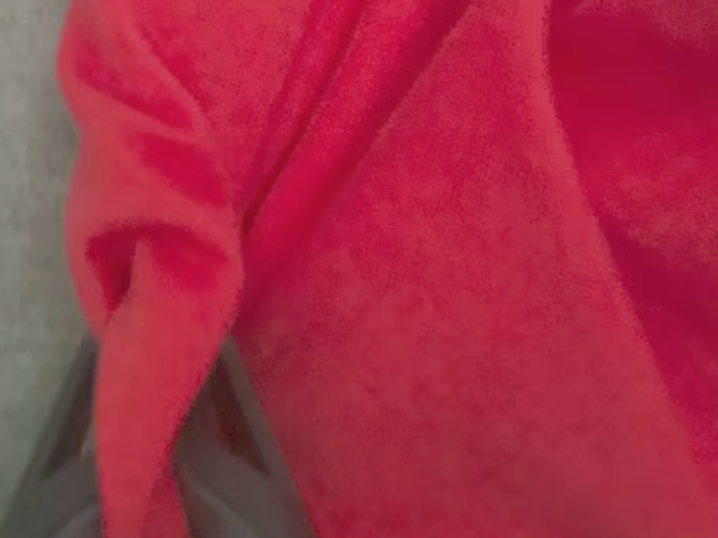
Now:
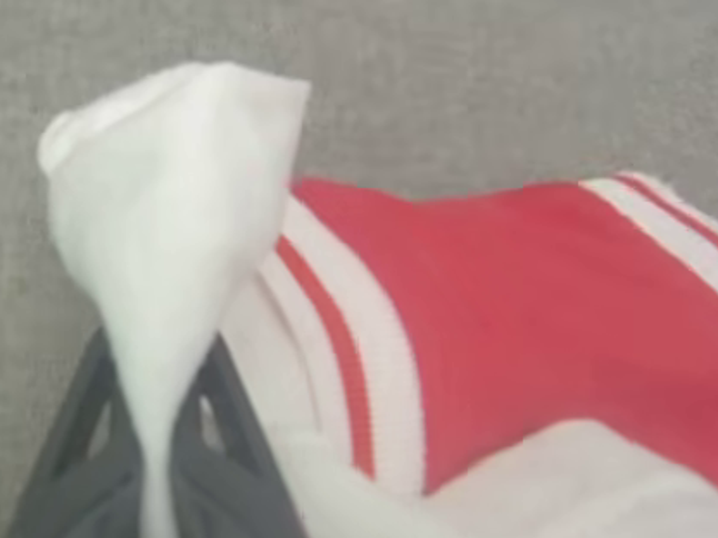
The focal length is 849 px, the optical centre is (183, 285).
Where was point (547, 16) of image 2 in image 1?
out of view
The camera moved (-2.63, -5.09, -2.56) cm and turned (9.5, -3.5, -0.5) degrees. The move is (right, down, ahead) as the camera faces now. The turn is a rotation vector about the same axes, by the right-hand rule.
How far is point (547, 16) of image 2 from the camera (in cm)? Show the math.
In image 1: out of view, so can't triangulate
Depth by eye ≈ 21.0 cm
